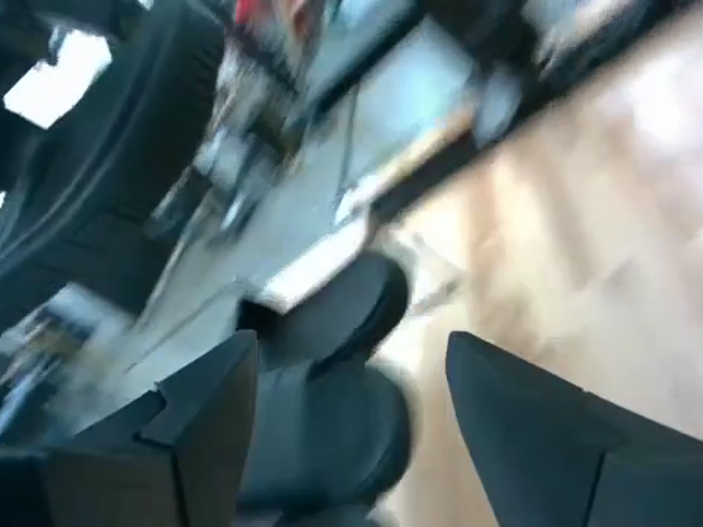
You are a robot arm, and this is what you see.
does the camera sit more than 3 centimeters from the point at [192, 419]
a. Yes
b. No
a

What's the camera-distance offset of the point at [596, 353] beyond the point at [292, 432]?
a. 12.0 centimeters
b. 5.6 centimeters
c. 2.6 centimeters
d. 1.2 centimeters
a

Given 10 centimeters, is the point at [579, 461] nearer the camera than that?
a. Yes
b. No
a

